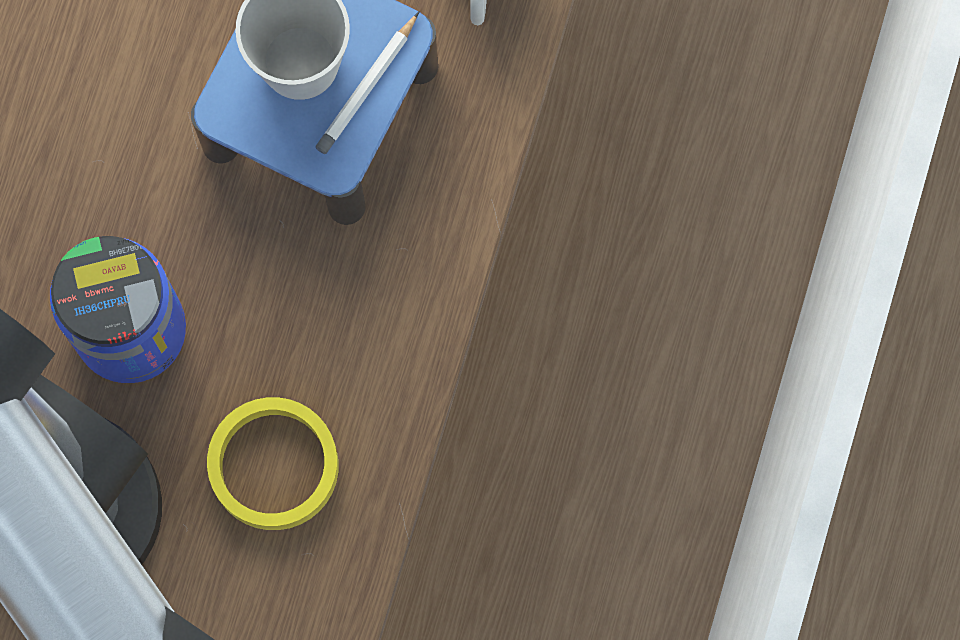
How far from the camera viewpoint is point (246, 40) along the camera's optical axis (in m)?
2.211

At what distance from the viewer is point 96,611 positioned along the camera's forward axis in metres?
1.842

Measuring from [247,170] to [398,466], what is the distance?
0.249 metres

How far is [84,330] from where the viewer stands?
218.1 centimetres

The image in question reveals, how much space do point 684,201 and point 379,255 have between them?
0.735m

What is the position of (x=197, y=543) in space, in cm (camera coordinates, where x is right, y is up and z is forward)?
(-20.5, -16.2, 230.0)

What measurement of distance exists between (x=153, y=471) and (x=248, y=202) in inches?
8.52

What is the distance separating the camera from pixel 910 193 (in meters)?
2.057

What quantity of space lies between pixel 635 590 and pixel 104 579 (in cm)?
116.6

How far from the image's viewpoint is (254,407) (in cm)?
229.5

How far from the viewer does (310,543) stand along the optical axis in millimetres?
2300

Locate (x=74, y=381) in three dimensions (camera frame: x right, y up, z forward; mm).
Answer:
(-297, -45, 2324)

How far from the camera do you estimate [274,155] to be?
7.422 ft

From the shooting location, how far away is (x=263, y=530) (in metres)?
2.302
